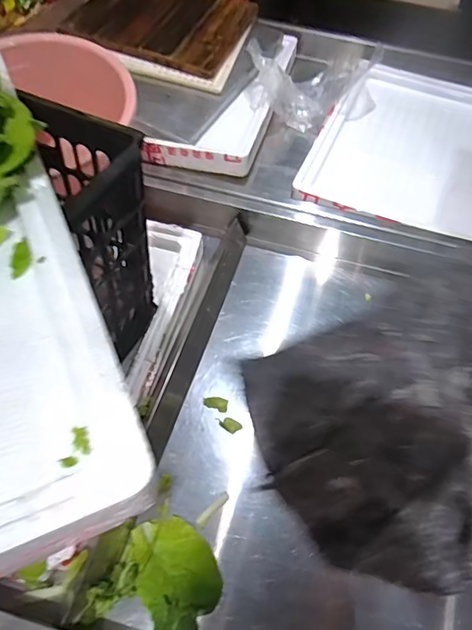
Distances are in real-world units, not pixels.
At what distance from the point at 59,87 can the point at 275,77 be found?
0.513 metres

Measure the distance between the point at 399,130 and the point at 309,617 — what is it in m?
1.141

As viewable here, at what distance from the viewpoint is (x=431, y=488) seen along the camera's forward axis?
0.963 ft

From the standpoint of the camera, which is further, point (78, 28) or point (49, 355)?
point (78, 28)

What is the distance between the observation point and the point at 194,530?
62.4 cm

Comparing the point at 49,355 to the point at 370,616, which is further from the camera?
the point at 370,616

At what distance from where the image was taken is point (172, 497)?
66.8 centimetres

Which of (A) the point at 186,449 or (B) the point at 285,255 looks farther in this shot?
(B) the point at 285,255

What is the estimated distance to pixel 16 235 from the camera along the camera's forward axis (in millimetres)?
434

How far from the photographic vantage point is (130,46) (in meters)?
1.270

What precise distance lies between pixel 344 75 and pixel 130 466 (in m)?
1.347

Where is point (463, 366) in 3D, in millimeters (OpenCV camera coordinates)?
(149, 34, 301)

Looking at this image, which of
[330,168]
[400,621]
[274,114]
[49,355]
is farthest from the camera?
[274,114]

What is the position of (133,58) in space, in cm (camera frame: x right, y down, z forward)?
(-25.1, -62.8, 124.8)

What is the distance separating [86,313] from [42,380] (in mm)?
56

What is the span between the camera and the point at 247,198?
39.22 inches

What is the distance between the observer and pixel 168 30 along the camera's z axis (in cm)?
132.3

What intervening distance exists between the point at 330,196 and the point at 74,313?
2.622 ft

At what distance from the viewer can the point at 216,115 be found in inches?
48.19

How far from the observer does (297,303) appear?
92.7 cm

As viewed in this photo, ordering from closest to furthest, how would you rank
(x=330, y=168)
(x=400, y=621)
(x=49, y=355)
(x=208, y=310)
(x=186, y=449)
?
(x=49, y=355), (x=400, y=621), (x=186, y=449), (x=208, y=310), (x=330, y=168)

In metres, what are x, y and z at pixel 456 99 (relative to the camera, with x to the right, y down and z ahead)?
(0.628, -0.607, 1.365)

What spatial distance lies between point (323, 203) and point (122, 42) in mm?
694
